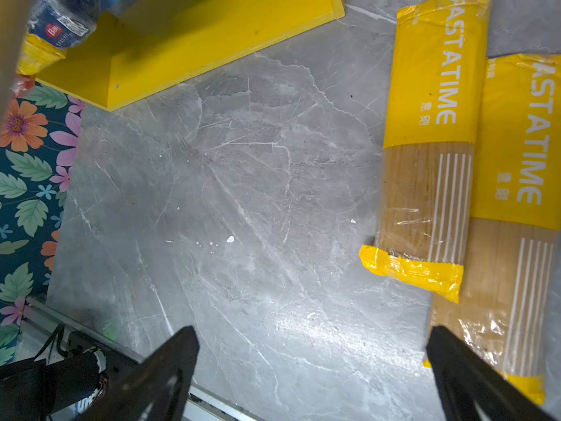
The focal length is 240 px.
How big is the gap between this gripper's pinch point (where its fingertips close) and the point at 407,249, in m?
0.142

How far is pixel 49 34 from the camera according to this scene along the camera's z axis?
28.7cm

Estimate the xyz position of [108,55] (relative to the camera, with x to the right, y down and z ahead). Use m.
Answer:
(-0.355, -0.305, 0.538)

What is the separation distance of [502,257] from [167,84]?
0.531m

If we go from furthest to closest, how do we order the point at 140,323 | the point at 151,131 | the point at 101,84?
1. the point at 101,84
2. the point at 151,131
3. the point at 140,323

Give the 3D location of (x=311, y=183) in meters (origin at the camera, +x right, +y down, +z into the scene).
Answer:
(0.042, -0.032, 0.291)

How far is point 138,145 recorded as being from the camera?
0.486 meters

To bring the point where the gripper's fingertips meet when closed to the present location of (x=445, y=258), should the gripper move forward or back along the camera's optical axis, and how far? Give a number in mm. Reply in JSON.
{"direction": "forward", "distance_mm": 82}

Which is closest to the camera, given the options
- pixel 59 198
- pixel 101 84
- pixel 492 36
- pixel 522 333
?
pixel 522 333

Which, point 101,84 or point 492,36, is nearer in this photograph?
point 492,36

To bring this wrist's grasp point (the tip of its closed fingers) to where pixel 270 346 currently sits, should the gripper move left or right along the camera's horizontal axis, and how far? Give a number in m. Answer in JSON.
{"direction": "left", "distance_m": 0.022}

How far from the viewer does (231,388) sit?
0.323m

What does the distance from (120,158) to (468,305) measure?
0.599 metres

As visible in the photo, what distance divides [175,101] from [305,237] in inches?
13.44

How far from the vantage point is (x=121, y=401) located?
6.9 cm

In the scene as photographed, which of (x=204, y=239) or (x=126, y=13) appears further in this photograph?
(x=126, y=13)

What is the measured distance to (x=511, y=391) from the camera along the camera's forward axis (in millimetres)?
55

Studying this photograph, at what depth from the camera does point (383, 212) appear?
221 mm

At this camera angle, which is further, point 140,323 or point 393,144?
point 140,323

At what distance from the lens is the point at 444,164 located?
18.5cm

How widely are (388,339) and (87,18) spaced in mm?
440

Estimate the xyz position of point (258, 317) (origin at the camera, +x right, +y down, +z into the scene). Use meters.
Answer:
(-0.025, 0.128, 0.312)

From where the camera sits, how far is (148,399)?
7.8cm

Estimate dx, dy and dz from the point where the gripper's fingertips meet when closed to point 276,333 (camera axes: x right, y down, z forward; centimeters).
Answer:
(-1.4, 9.4, 20.2)

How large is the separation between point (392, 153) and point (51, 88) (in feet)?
2.584

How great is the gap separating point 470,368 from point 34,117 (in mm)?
849

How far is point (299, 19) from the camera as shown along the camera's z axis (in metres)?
0.310
